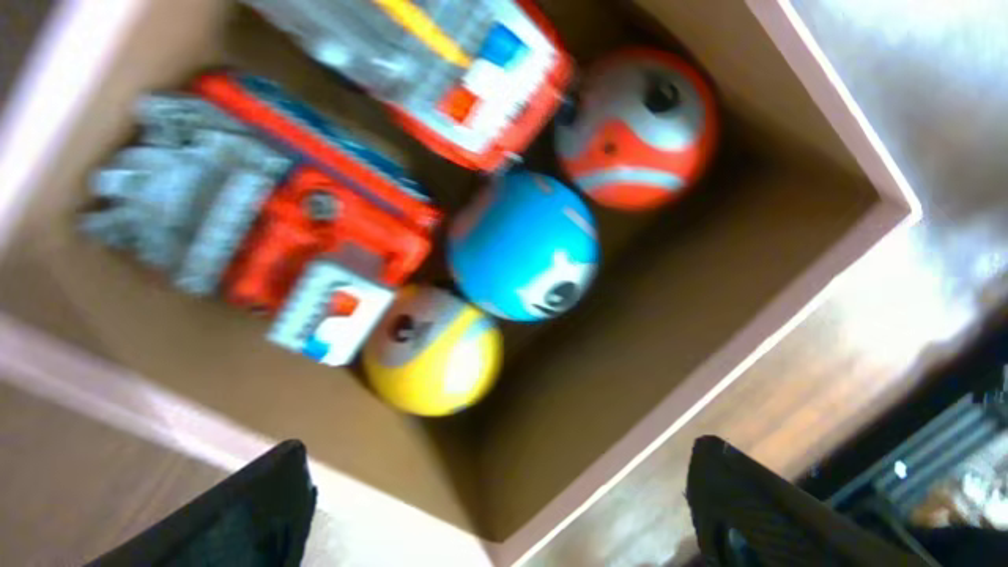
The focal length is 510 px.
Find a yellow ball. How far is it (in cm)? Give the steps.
Pixel: (432, 352)
Opposite edges: (403, 409), (464, 302)
Apparent size = sqrt((464 - 403)^2 + (409 - 302)^2) = 123 px
Actual size: about 5.0 cm
Depth = focal length * actual size / apparent size = 510 * 5.0 / 123 = 20.7 cm
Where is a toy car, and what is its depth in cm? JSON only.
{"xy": [460, 62], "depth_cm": 13.5}
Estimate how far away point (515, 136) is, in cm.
17.4
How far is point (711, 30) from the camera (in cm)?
15.0
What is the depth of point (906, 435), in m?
0.328
